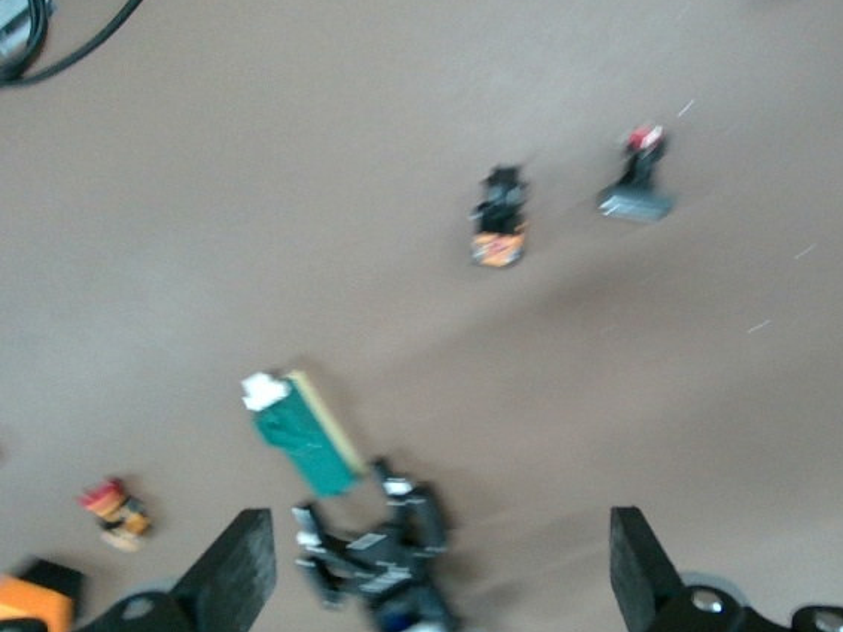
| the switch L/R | Left. |
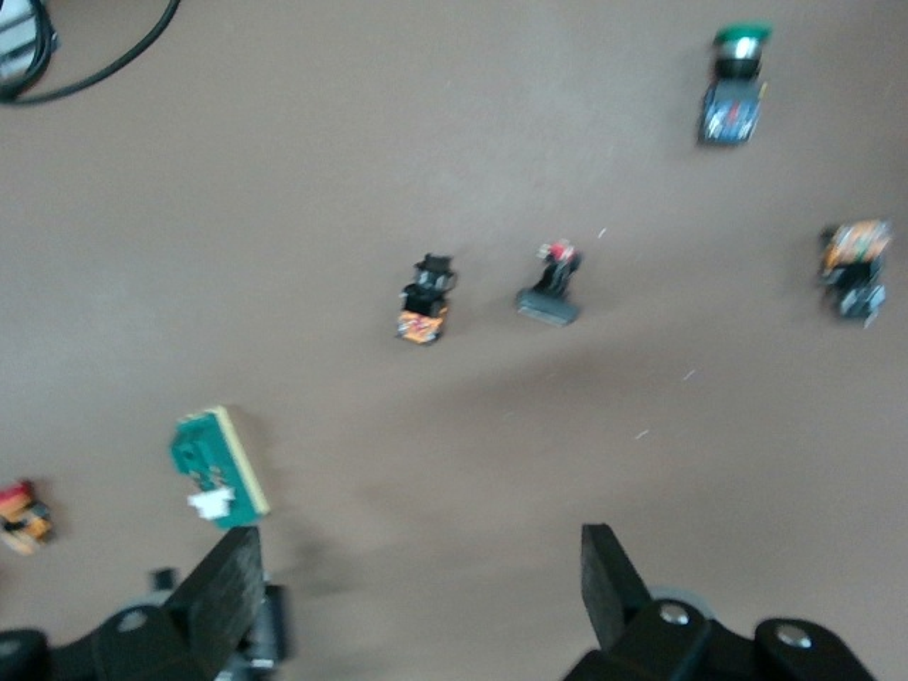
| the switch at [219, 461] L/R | Left. |
